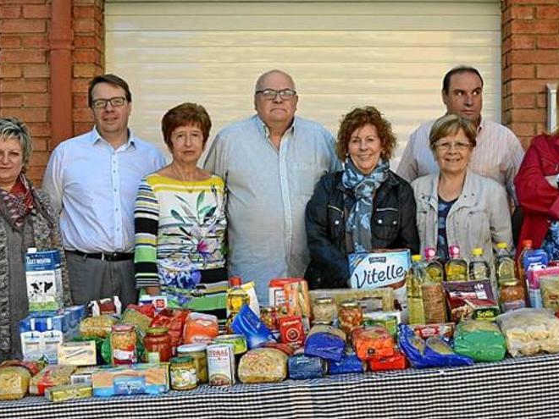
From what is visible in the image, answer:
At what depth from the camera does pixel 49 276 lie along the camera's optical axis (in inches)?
125

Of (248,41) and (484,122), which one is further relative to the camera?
(248,41)

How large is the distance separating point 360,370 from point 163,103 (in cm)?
387

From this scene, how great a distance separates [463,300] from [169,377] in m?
1.17

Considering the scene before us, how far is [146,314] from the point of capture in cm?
312

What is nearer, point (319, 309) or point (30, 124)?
point (319, 309)

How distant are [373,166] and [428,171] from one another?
0.66m

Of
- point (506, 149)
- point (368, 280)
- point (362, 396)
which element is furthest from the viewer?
point (506, 149)

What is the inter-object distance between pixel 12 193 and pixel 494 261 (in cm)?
221

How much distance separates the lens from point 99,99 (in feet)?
12.9

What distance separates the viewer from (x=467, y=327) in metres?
2.79

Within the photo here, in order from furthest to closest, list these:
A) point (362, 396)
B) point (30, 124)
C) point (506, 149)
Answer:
point (30, 124) > point (506, 149) > point (362, 396)

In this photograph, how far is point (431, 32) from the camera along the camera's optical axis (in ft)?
19.9

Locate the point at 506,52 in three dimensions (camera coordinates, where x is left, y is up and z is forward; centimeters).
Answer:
(-176, 122, 591)

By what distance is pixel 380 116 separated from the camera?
367 cm

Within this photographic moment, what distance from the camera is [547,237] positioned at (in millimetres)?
3521

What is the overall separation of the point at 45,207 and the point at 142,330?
1011 mm

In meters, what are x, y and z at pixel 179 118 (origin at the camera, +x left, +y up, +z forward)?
(0.48, 0.44, 3.71)

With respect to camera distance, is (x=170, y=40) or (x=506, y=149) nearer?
(x=506, y=149)

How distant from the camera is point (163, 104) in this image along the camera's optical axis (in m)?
6.13

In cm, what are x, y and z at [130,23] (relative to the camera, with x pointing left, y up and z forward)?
(118, 147, 608)

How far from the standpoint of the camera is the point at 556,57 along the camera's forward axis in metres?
5.71

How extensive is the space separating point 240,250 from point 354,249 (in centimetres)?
70
